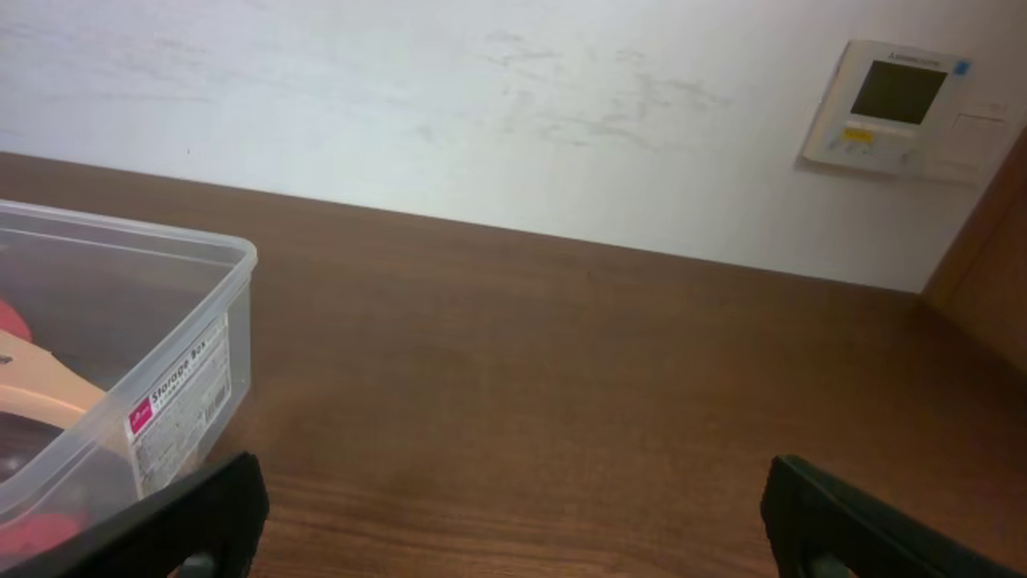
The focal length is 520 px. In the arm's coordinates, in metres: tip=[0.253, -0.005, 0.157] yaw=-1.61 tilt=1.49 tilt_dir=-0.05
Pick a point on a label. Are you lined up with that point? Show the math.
Label: pixel (174, 395)
Spot straight below the gripper: below the image
Error right in the image ≈ -0.136 m
Error up in the image ≈ 0.110 m
Image right, in the arm's axes = (cos(yaw), sin(yaw)) = (cos(-1.61), sin(-1.61)) = (-0.039, -0.999)
Image up, in the arm's axes = (-sin(yaw), cos(yaw)) = (0.999, -0.039)
Move = error right × image right + error up × image up = -0.136 × (-0.039, -0.999) + 0.110 × (0.999, -0.039) = (0.115, 0.132) m
New position = tip + move = (0.253, -0.005) + (0.115, 0.132) = (0.368, 0.127) m
Distance to move = √(0.115² + 0.132²) = 0.175 m
Lined up (within 0.02 m)? 0.175 ≥ 0.02, so no
